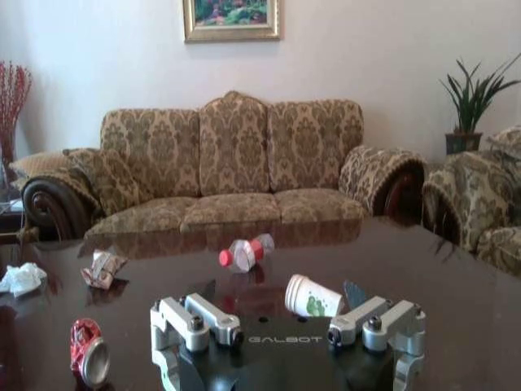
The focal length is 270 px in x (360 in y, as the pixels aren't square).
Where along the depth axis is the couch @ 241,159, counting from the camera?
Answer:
In camera coordinates, the couch @ 241,159 has a depth of 1.99 m.
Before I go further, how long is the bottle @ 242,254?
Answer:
Judging from the image, the bottle @ 242,254 is about 0.14 m long.
